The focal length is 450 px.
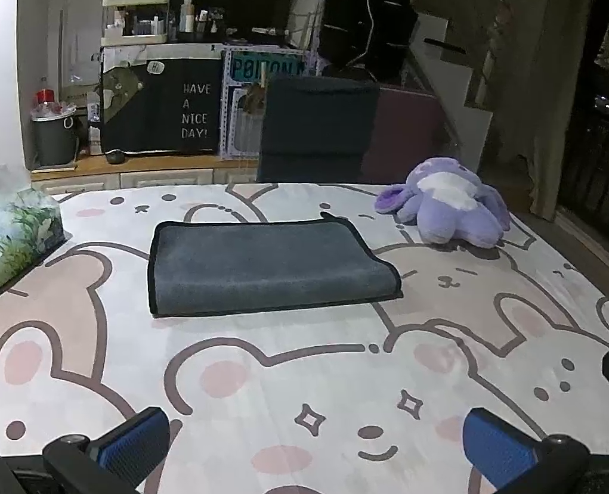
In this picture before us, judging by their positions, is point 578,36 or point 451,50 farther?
point 578,36

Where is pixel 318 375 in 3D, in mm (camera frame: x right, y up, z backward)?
(14, -126, -426)

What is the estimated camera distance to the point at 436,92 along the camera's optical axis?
233.3 cm

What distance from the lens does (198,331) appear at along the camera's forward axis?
18.00 inches

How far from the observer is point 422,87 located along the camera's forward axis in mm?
2302

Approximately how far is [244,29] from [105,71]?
809 millimetres

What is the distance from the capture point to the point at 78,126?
6.958 ft

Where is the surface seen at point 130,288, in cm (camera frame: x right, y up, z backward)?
(-20.9, -4.5, -50.7)

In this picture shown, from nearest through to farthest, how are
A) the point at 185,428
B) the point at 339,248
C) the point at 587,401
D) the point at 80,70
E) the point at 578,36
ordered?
the point at 185,428 < the point at 587,401 < the point at 339,248 < the point at 80,70 < the point at 578,36

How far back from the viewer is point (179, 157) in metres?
2.25

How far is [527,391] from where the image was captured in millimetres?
434

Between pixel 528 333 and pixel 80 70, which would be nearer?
pixel 528 333

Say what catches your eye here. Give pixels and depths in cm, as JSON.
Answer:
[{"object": "bunny-print table cover", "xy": [318, 398], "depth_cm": 39.9}, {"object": "purple plush toy", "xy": [449, 201], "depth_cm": 69.4}, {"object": "grey towel", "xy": [267, 267], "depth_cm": 55.4}, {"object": "tissue pack", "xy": [2, 237], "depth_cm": 45.5}]

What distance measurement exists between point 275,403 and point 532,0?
3173 mm

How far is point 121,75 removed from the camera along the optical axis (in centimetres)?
196.6

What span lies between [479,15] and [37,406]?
2658 mm

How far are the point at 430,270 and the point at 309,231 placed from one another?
0.19 m

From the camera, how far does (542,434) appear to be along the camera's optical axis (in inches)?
15.01
